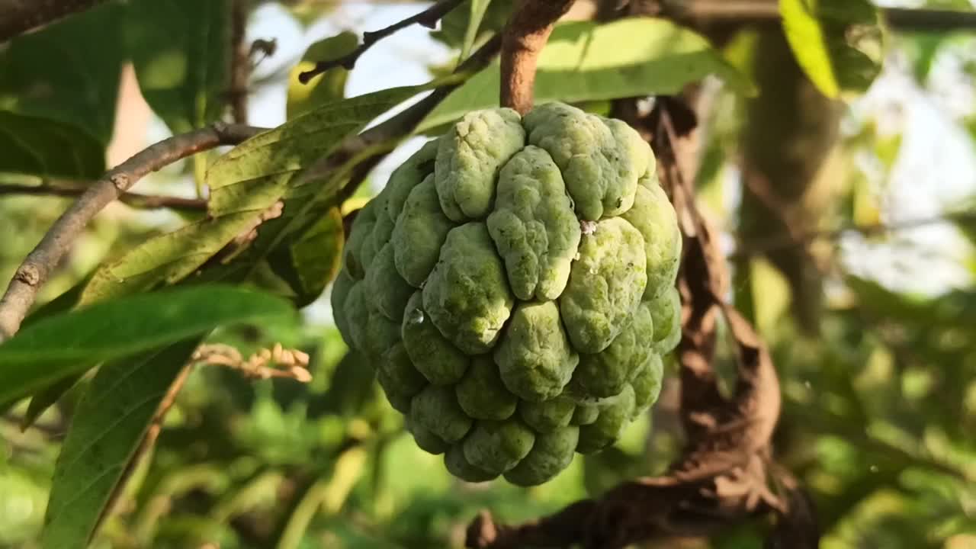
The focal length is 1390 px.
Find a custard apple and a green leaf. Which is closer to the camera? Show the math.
Custard apple: pixel (516, 290), depth ≈ 28.2 cm
Green leaf: pixel (243, 191), depth ≈ 31.9 cm
Compare the depths: 28.2 < 31.9
Answer: custard apple
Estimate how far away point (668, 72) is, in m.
0.37
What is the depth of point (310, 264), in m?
0.36
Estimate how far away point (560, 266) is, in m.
0.28
